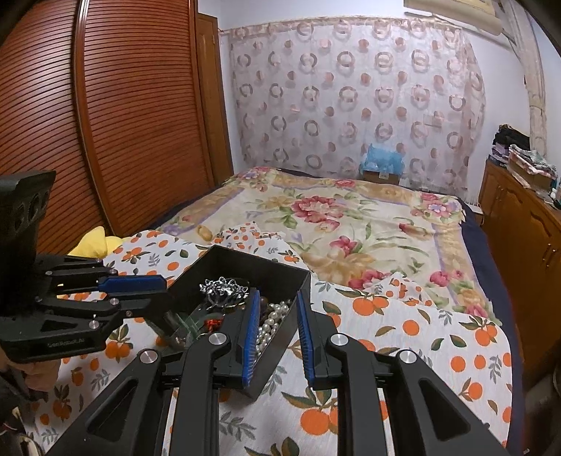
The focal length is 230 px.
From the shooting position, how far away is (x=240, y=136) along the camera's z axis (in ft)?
7.124

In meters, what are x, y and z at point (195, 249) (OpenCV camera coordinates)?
(-0.140, 0.035, 0.354)

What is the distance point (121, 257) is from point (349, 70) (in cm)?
195.9

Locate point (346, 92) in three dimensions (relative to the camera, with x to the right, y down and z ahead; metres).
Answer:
(0.550, -1.134, 1.582)

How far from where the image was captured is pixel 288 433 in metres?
0.129

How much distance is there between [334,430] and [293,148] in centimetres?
210.6

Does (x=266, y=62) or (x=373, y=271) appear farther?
(x=266, y=62)

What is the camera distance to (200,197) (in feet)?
3.867

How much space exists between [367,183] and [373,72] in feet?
3.432

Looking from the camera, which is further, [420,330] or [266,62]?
[266,62]

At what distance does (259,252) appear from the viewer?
669 mm

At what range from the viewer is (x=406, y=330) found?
0.655 ft

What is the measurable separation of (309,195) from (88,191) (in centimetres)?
107.1

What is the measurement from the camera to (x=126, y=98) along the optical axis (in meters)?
0.692

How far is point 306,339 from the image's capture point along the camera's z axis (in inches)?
3.10

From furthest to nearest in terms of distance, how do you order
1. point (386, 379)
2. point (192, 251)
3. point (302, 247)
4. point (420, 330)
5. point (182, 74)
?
point (182, 74), point (302, 247), point (192, 251), point (420, 330), point (386, 379)

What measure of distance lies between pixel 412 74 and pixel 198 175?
5.842ft

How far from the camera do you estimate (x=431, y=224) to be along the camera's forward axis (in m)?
0.880

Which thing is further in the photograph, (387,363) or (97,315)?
(97,315)

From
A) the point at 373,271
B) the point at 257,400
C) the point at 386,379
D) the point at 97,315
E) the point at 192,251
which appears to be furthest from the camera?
the point at 373,271

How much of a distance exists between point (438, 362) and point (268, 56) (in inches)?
89.12

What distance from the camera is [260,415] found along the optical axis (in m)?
0.145

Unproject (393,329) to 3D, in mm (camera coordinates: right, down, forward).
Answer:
(123, 108, 205)
